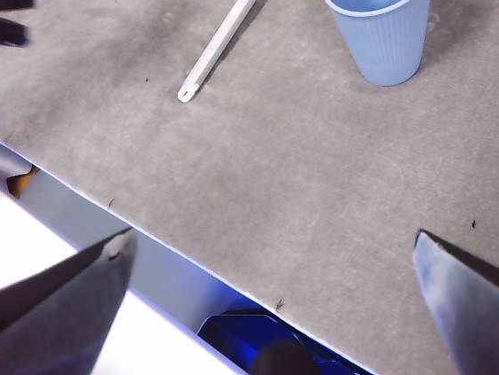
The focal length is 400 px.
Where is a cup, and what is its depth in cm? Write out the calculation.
Position in the image: (382, 21)
Opposite edges: (333, 17), (428, 17)
Size in pixels = 428 - 333 = 95 px
True size ≈ 7.4 cm
Depth = focal length · true size / size in pixels = 400 · 7.4 / 95 = 31.2 cm
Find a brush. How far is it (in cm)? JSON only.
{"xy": [222, 37], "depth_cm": 46.5}
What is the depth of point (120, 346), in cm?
35.0
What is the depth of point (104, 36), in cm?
55.5
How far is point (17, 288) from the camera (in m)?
0.088
